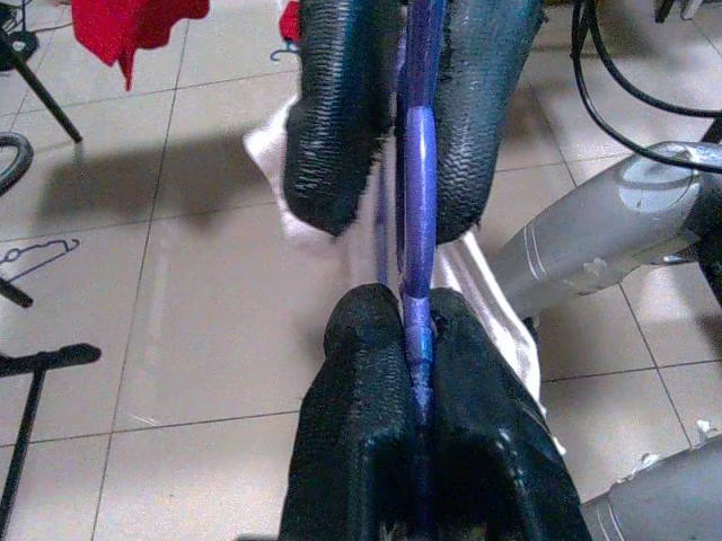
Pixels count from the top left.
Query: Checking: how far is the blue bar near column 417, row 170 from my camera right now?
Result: around 6.8 cm
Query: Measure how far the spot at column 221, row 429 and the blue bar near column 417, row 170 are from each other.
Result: around 95.0 cm
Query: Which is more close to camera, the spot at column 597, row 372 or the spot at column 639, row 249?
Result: the spot at column 639, row 249
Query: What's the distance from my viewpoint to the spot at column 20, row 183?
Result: around 127.5 cm
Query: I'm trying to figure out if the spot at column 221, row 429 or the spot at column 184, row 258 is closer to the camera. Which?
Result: the spot at column 221, row 429
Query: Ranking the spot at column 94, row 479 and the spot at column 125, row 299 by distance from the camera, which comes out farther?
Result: the spot at column 125, row 299
